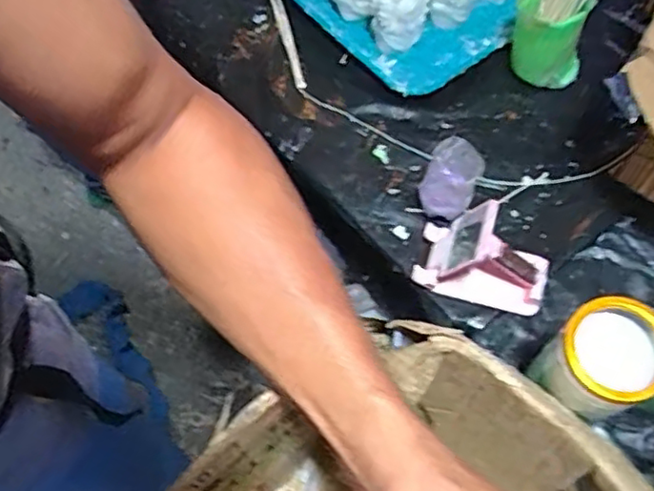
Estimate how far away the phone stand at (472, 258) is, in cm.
61.4
